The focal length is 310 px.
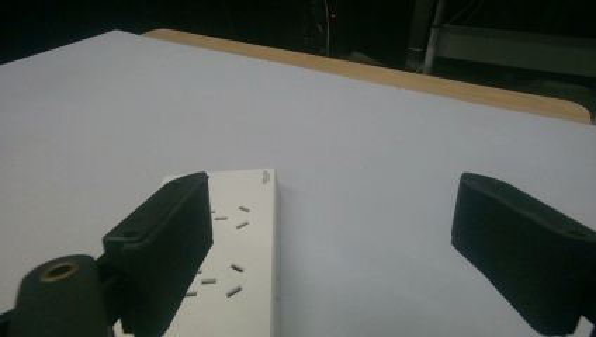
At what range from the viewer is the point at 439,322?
6.76 inches

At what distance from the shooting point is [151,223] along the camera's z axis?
0.221ft

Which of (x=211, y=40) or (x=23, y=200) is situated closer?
(x=23, y=200)

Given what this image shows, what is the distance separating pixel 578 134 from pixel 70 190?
0.49m

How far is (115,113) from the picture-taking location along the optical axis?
36.9 cm

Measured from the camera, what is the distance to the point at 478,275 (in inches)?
7.61

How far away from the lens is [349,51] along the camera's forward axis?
2.33m

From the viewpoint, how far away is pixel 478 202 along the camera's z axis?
3.21 inches

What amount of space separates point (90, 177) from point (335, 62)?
1.270 feet

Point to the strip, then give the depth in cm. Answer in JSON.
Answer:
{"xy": [239, 252], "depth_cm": 18.2}

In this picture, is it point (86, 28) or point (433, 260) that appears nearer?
point (433, 260)

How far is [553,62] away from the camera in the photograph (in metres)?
1.38

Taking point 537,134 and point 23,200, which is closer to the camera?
point 23,200

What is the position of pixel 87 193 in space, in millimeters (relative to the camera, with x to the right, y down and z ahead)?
(-181, 22, 262)

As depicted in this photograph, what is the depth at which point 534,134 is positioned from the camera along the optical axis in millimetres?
313

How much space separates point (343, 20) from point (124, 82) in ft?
6.55

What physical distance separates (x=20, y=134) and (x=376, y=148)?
1.266ft

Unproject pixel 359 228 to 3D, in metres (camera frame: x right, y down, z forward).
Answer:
(0.045, 0.044, 0.226)
